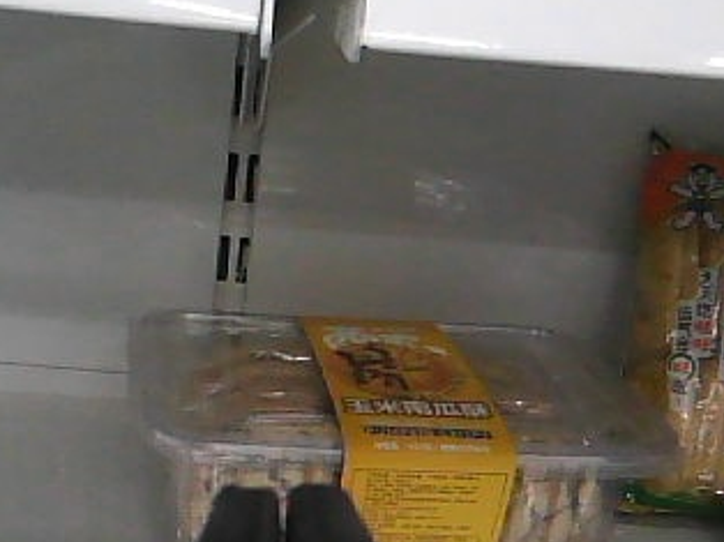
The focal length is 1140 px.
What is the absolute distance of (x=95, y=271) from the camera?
2.182 ft

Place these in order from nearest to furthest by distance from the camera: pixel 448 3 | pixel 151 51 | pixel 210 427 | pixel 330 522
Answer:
1. pixel 330 522
2. pixel 448 3
3. pixel 210 427
4. pixel 151 51

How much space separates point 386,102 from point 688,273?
19.2 centimetres

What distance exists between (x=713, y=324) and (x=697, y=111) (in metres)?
0.126

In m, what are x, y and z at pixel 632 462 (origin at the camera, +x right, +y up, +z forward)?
(0.117, -0.084, 0.507)

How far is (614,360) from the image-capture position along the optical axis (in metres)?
0.711

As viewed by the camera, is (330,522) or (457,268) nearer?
(330,522)

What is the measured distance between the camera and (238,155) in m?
0.653

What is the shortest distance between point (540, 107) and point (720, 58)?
399mm

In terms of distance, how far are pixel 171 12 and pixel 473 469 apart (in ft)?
0.896

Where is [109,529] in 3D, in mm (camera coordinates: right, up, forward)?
(-123, -126, 546)

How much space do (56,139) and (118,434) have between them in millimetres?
171

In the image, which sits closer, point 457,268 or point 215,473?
point 215,473

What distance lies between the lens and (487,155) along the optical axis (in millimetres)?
669

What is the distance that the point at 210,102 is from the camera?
642mm

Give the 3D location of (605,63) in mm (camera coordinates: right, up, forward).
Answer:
(55, 47, 265)

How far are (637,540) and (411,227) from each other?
21.4 centimetres

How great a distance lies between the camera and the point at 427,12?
0.851 ft

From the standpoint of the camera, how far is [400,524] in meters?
0.499

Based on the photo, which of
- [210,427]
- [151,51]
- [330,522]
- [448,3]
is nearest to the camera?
[330,522]

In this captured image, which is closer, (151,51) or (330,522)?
(330,522)

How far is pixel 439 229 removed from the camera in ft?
2.230

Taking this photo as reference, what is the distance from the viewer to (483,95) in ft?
2.160
